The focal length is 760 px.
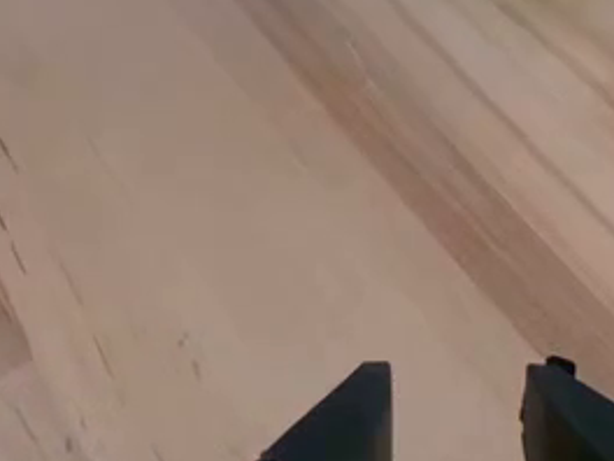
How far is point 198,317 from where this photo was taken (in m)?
0.21

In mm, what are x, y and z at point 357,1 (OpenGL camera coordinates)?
(19, 84, -282)

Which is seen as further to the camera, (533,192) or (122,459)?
(533,192)

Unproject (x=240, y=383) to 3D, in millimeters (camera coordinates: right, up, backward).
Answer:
(-17, -39, -197)

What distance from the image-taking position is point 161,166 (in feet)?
0.77

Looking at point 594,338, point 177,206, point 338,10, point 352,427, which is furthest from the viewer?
point 338,10

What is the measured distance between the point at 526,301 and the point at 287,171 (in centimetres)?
8.3

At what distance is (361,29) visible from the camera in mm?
273

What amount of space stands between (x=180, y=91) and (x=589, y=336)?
149 millimetres

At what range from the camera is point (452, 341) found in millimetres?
205

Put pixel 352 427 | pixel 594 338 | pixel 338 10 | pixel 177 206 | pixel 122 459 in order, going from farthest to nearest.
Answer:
pixel 338 10 → pixel 177 206 → pixel 594 338 → pixel 122 459 → pixel 352 427

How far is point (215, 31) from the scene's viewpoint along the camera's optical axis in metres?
0.27

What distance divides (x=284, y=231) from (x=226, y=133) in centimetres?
4.1

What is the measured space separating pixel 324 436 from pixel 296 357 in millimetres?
122

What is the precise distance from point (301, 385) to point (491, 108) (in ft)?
0.39

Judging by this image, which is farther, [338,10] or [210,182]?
[338,10]

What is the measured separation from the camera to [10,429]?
0.19 meters

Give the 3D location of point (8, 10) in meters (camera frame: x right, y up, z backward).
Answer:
(-0.099, 0.074, -0.269)

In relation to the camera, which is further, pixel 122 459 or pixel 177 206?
pixel 177 206

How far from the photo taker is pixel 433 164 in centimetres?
24.0

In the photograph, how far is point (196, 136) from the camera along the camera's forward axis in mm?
242

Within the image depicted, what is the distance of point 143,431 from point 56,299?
0.04 m

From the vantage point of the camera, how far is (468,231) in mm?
226
